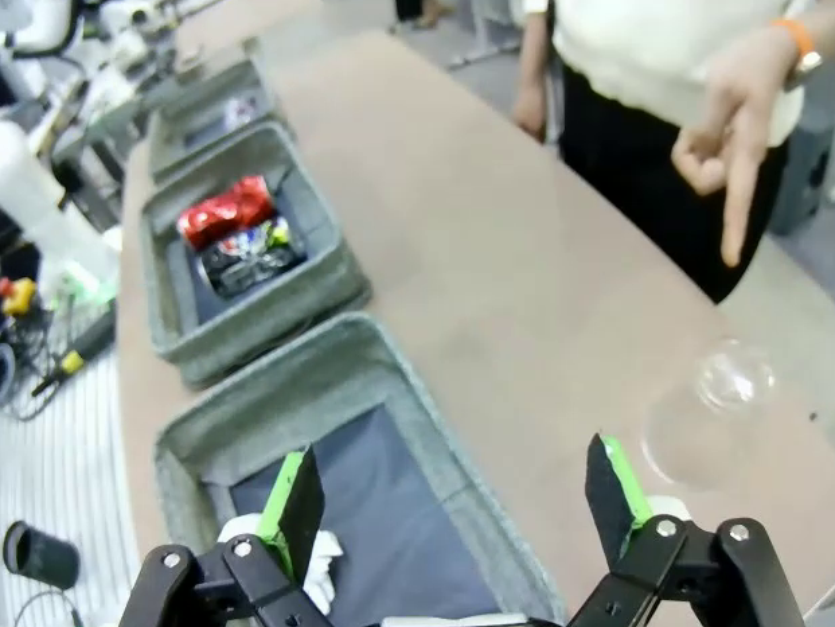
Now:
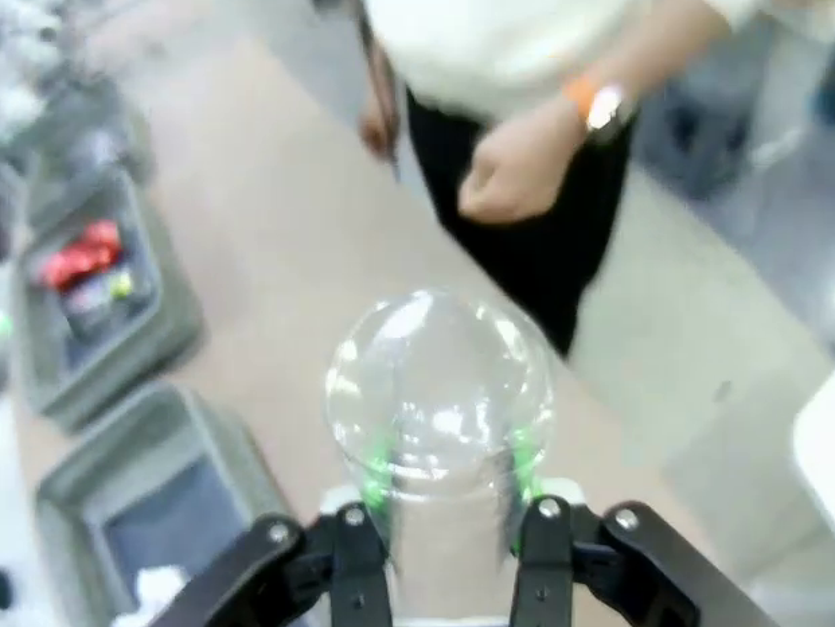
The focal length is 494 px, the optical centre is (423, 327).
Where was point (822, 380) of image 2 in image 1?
out of view
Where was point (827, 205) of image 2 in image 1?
out of view
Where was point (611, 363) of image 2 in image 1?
hidden
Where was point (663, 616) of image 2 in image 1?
on the gripper
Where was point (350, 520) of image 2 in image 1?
on the gripper
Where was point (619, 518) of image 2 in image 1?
on the gripper
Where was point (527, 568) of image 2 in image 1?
on the gripper
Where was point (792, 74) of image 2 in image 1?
out of view
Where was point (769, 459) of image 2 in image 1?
out of view
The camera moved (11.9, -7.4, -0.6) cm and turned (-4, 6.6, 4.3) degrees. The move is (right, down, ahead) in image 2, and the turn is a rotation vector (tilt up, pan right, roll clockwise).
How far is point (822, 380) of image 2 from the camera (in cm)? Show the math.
In image 1: out of view, so can't triangulate
Depth: about 119.2 cm
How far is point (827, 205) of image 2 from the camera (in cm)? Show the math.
In image 1: out of view, so can't triangulate
Depth: about 149.2 cm
